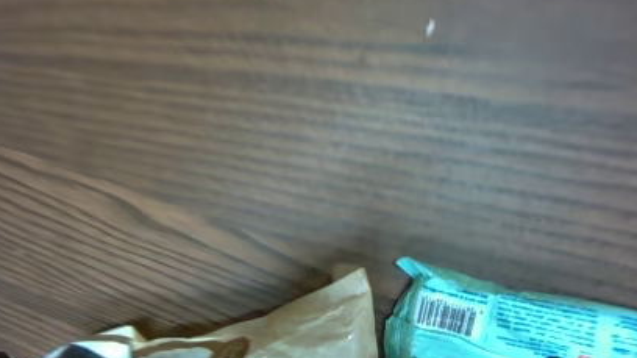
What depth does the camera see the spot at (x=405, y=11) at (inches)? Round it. The spot at (x=405, y=11) sits about 10 inches away.
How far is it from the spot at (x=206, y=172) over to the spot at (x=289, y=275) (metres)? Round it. Somewhere around 0.07 metres.
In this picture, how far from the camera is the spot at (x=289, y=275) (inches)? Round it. I'd say 10 inches.
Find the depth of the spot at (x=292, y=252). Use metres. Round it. Around 0.26 metres.
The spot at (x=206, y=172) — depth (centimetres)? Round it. Depth: 27 centimetres.
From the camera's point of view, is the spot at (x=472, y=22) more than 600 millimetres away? no
